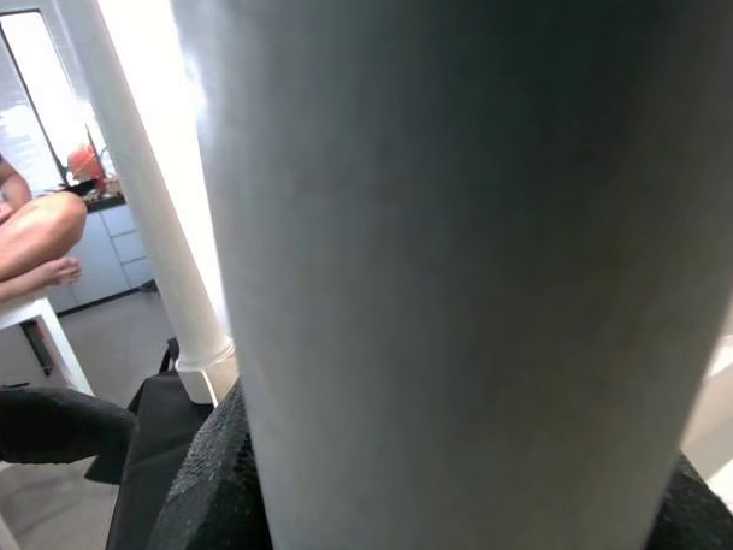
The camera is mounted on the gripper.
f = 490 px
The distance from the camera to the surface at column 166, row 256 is 43.7cm.
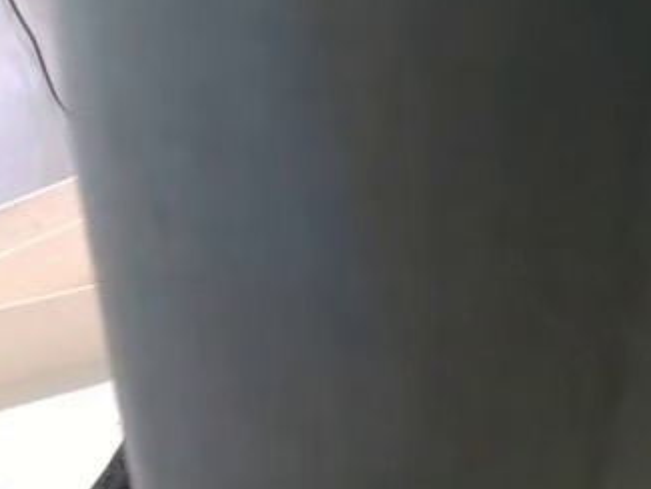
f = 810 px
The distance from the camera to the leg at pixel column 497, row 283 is 4.6cm.
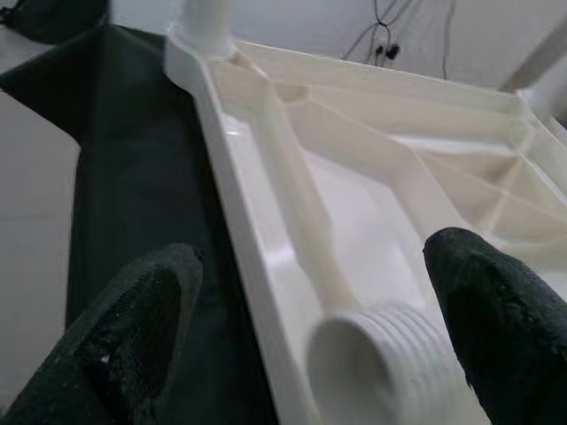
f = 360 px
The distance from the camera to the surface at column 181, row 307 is 8.5cm.
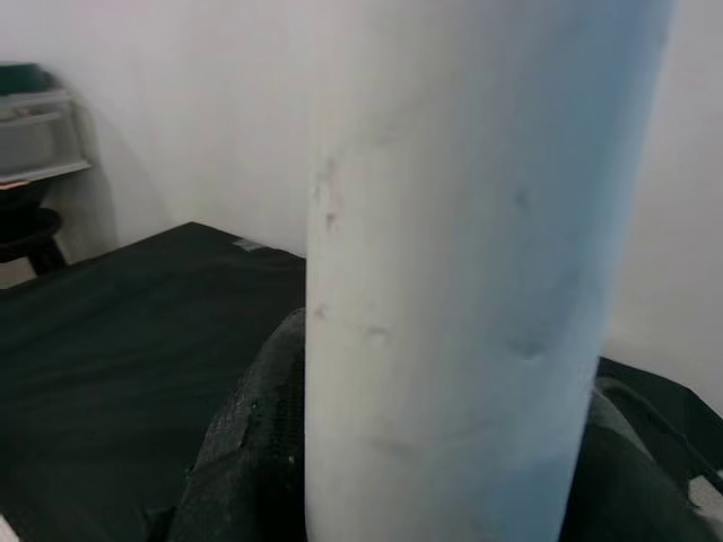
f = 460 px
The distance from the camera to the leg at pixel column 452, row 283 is 5.0cm.
